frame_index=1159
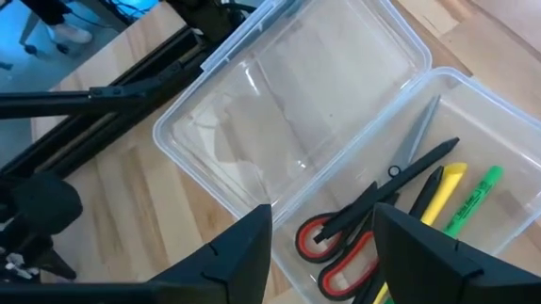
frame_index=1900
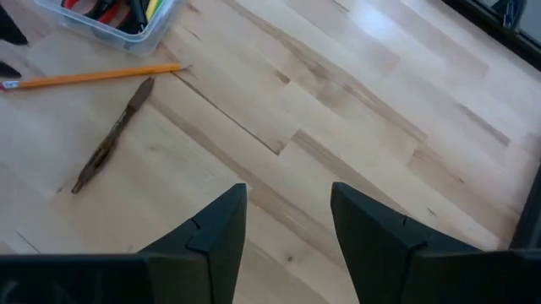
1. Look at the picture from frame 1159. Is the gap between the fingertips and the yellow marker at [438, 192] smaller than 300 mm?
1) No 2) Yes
2
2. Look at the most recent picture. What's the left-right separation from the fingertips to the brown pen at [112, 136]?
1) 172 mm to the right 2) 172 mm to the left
2
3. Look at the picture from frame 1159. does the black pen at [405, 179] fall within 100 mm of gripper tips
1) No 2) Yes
1
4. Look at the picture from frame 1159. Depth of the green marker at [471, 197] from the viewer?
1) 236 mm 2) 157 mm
1
